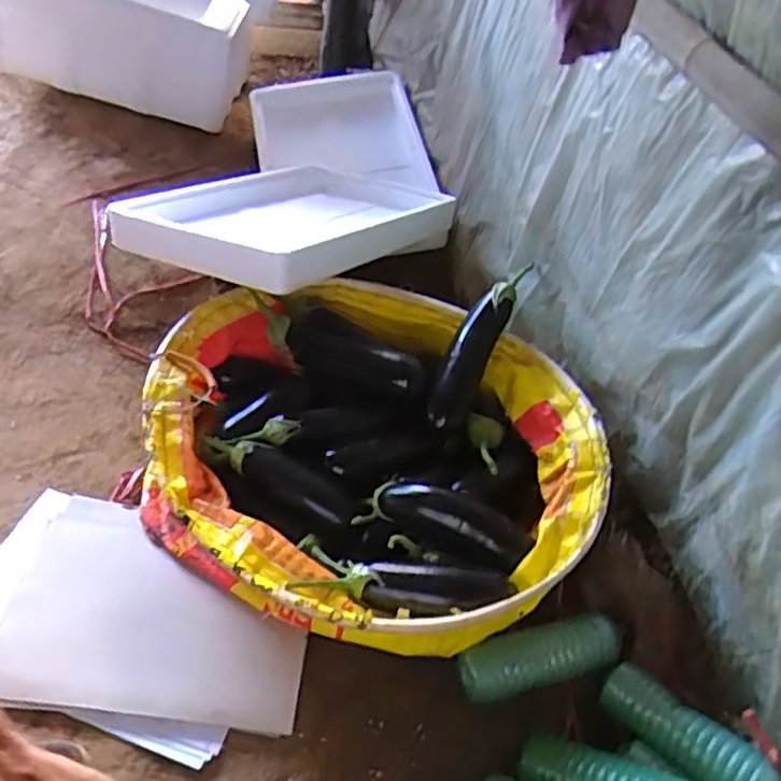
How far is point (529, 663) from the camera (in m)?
0.900
